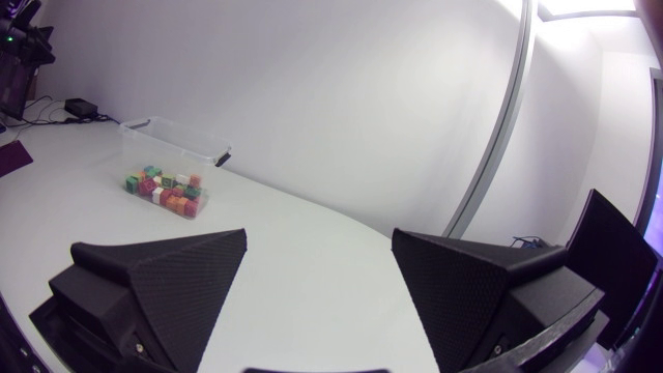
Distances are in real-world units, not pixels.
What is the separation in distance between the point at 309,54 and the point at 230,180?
0.528m

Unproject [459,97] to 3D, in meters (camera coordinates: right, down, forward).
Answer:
(0.545, -0.305, 0.788)

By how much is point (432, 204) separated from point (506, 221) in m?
0.495

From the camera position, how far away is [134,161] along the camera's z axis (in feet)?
1.442

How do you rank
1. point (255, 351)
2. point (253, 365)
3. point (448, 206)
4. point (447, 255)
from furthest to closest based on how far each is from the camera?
1. point (448, 206)
2. point (255, 351)
3. point (253, 365)
4. point (447, 255)

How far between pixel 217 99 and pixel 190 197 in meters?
0.469

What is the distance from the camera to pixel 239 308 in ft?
1.138

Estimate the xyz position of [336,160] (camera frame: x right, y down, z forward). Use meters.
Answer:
(0.052, -0.053, 0.870)

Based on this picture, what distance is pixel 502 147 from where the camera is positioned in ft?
1.912

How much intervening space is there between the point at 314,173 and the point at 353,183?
0.510 feet

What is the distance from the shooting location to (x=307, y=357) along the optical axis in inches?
11.71

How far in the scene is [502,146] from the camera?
58.2cm

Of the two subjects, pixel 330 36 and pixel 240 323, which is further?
pixel 330 36

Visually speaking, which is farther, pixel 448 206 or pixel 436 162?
pixel 448 206

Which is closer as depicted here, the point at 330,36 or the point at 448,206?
the point at 330,36

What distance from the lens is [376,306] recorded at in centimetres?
47.5

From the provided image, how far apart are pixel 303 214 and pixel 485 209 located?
2.763ft

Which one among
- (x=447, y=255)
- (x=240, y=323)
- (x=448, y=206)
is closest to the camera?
(x=447, y=255)

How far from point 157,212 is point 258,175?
45.8cm

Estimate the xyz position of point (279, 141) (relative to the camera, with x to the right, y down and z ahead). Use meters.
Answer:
(-0.157, -0.121, 0.850)

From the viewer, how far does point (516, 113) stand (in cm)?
54.2

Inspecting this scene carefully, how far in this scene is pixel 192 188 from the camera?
0.477 metres

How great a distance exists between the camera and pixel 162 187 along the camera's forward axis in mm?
473
